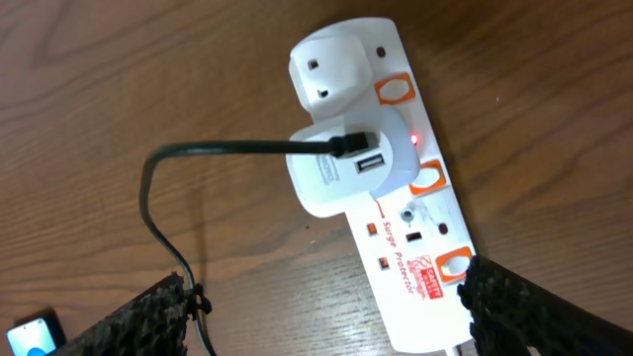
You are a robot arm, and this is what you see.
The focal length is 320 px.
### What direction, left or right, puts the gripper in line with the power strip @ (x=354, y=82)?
right

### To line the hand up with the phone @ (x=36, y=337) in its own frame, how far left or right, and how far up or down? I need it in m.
left 0.289 and down 0.219

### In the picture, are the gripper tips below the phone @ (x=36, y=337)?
no

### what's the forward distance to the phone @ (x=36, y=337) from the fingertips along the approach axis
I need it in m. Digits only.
0.157

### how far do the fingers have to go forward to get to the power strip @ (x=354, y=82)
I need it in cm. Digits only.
12.4

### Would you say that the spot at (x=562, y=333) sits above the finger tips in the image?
no

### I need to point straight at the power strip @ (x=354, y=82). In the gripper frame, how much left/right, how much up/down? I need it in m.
right 0.024 and up 0.043

